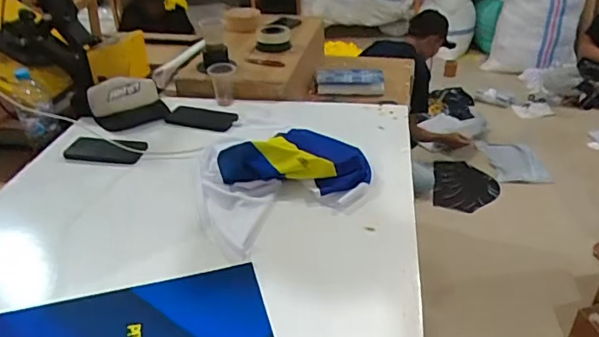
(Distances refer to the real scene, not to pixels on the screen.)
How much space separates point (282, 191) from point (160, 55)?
1172mm

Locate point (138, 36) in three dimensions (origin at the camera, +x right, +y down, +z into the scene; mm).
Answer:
(-478, -390, 1497)

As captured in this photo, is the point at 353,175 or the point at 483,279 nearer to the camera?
the point at 353,175

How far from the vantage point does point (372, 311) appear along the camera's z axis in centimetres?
73.5

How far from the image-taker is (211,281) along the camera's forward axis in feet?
2.552

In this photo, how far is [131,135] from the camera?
115.1 centimetres

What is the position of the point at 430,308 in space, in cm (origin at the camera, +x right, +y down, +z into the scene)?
(44.6, 47.9, 174.8)

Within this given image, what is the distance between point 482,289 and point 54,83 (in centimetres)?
155.2

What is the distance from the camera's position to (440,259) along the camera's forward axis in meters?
1.853

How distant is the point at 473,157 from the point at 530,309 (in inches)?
33.14

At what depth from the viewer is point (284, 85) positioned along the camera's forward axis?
1.378 metres

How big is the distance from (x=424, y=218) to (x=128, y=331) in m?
1.558

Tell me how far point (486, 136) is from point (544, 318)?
3.398 feet

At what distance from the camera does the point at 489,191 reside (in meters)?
2.240

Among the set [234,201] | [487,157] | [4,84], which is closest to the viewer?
[234,201]

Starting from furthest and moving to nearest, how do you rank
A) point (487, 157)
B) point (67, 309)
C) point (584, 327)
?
point (487, 157) > point (584, 327) > point (67, 309)

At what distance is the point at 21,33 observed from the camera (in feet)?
4.779

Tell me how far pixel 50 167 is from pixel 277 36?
736 mm

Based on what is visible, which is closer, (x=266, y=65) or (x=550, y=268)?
(x=266, y=65)

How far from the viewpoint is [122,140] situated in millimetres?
1134

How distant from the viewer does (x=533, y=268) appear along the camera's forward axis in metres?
1.909

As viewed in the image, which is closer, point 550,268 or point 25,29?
point 25,29

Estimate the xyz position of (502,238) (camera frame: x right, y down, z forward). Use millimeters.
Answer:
(880, 305, 2219)
